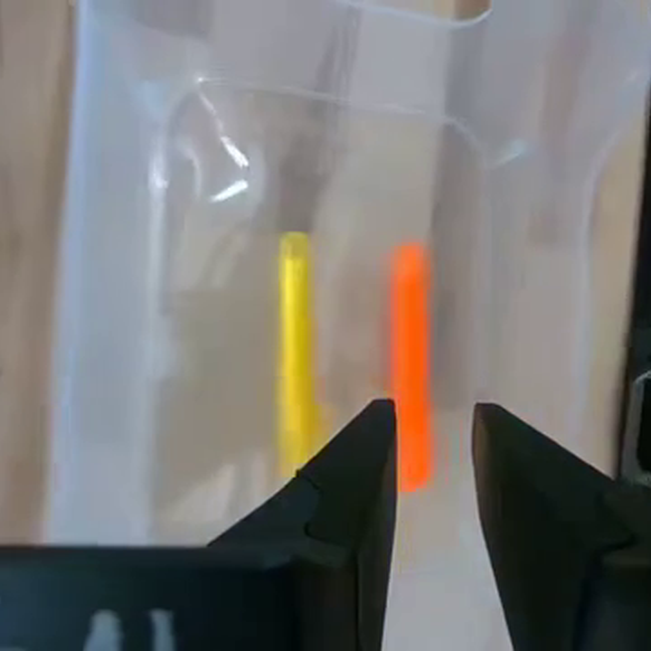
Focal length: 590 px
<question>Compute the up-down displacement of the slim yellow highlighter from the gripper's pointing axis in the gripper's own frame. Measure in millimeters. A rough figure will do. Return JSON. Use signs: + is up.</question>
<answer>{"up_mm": -49}</answer>
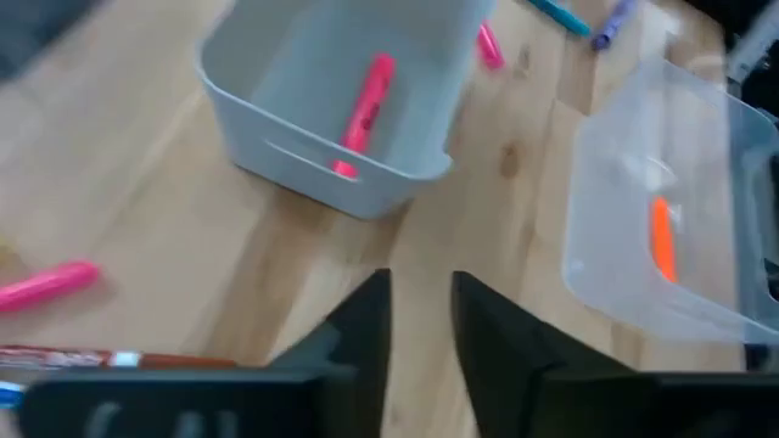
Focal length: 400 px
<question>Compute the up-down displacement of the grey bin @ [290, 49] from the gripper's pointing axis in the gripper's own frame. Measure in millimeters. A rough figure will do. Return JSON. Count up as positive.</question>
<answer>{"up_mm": 78}</answer>
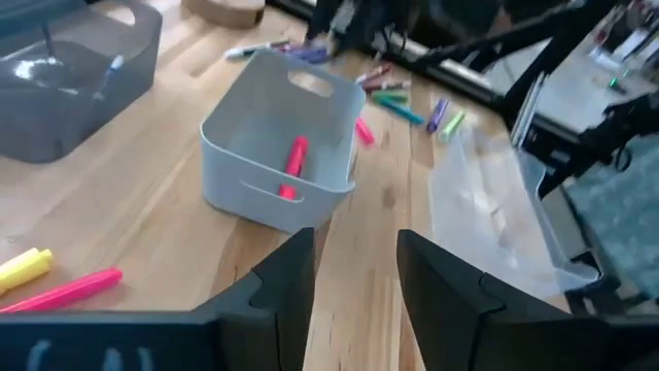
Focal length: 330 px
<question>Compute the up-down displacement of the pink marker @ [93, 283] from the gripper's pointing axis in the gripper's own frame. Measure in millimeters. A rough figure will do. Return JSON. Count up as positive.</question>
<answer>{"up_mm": -86}</answer>
